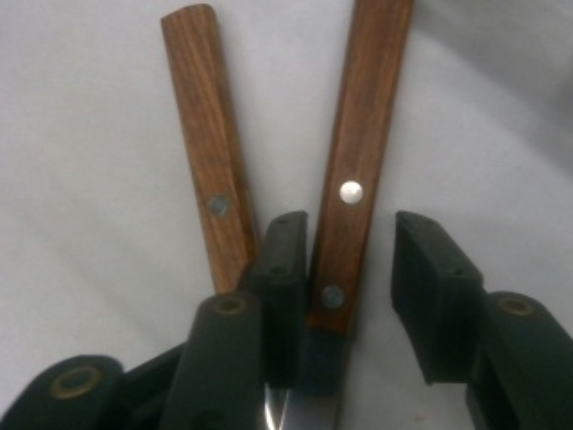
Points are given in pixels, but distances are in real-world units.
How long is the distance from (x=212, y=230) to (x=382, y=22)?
73 millimetres

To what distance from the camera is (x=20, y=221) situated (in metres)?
0.140

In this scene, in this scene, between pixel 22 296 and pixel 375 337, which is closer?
pixel 375 337

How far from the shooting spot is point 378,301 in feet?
0.361

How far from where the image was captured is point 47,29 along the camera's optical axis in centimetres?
14.0

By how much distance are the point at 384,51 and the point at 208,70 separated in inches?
1.96

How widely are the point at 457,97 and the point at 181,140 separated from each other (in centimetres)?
8.4

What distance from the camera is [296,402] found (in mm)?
87

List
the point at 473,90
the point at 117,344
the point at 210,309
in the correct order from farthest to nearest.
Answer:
the point at 117,344, the point at 473,90, the point at 210,309

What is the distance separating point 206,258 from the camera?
123mm

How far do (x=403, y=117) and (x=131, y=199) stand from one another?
89 mm

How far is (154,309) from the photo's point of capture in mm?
127

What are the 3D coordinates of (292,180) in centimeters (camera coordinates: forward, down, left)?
(11.7, -1.0, -0.2)

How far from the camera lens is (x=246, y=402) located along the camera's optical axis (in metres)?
0.048

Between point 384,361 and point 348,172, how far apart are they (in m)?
0.054

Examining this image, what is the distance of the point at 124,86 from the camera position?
132 mm

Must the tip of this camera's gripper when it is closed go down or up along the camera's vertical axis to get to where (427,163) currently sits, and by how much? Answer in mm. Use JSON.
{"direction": "up", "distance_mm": 21}

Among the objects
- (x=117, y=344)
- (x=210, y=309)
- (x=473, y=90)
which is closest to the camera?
(x=210, y=309)

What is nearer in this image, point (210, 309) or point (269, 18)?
point (210, 309)

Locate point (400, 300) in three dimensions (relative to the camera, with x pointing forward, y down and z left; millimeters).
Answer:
(86, 19, -26)

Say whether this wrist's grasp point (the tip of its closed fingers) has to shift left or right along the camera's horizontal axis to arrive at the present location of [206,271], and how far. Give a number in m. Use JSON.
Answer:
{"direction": "left", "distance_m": 0.042}

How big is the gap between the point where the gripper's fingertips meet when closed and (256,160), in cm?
3.6

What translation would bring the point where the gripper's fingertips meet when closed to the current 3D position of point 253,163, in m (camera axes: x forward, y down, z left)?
(0.009, -0.022, 0.027)

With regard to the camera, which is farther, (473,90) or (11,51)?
(11,51)

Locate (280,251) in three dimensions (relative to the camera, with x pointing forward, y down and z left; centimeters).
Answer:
(7.8, 0.7, 0.1)

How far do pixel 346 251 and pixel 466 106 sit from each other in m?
0.053

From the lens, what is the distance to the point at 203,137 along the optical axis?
11.3 centimetres
